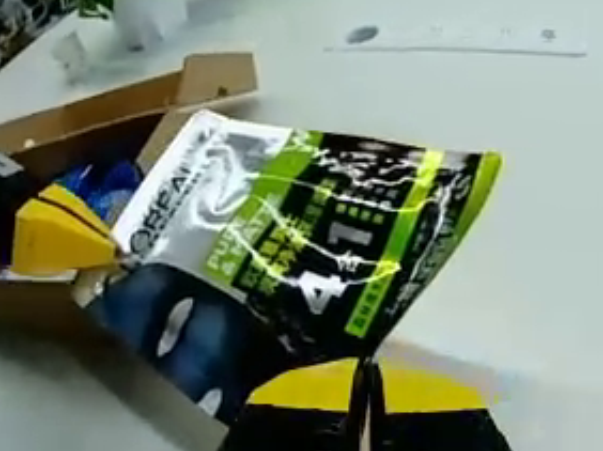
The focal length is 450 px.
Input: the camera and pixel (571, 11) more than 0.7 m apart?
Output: no
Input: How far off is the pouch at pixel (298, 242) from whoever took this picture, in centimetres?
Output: 16.2
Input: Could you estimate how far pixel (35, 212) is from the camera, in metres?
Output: 0.169
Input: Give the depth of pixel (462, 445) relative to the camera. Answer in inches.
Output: 2.9
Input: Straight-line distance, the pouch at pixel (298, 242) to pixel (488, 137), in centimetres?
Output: 21.3
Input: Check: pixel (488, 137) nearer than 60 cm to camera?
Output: yes
